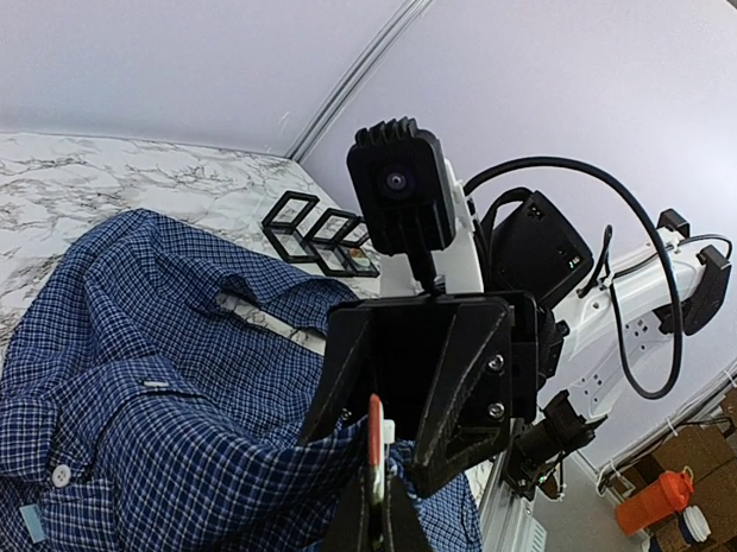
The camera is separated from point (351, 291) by 584mm.
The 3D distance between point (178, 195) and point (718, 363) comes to 1003mm.
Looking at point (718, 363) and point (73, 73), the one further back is point (718, 363).
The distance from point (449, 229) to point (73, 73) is 537mm.
